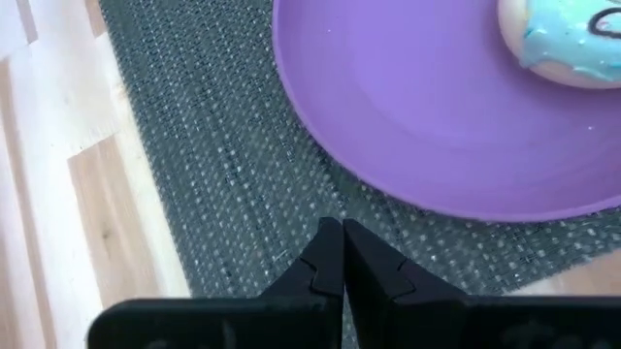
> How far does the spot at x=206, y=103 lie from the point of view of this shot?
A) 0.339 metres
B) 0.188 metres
B)
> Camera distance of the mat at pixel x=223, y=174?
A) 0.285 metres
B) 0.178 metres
B)
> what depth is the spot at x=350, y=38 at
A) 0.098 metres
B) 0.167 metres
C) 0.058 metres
B)
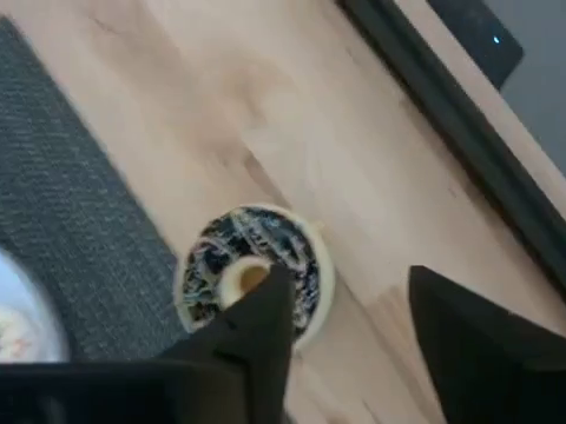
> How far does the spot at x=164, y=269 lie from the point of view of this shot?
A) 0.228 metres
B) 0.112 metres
A)
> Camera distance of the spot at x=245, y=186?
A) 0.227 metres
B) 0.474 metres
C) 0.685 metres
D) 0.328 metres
A)
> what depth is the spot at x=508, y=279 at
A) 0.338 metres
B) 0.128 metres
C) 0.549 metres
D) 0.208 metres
D)
